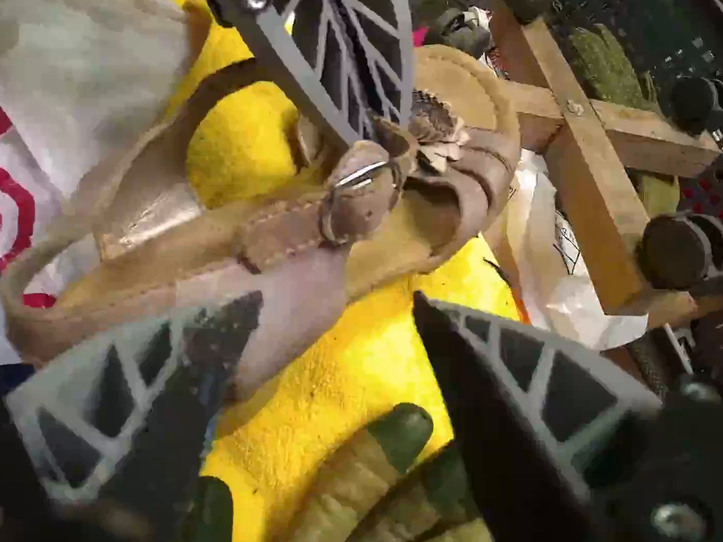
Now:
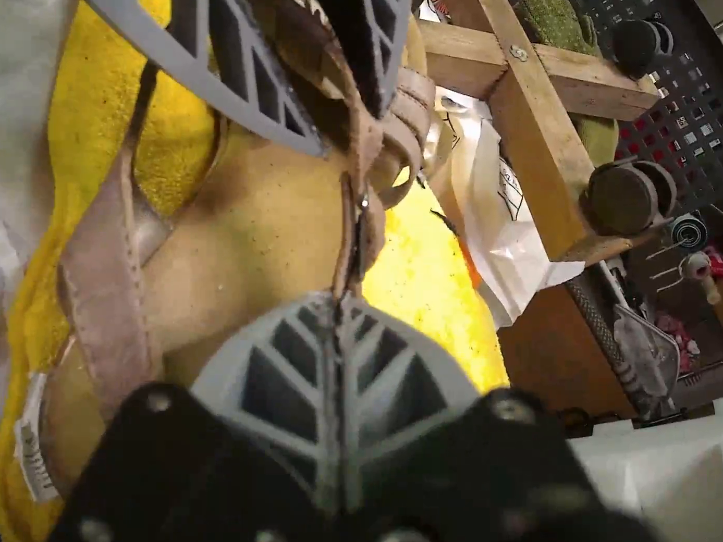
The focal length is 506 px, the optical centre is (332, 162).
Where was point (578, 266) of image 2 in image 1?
[639, 325]
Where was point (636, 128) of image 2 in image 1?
[701, 188]
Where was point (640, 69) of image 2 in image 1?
[698, 124]
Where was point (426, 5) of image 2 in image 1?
[484, 62]
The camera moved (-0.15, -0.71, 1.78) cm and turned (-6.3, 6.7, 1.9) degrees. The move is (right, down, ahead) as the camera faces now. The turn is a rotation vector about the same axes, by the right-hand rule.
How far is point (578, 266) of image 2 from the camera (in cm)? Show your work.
Match in image 1: (639, 325)
Lens distortion: too large to triangulate
Estimated depth ≈ 62.2 cm
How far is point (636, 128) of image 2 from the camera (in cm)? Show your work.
Match in image 1: (701, 188)
Lens distortion: too large to triangulate
Estimated depth ≈ 66.2 cm
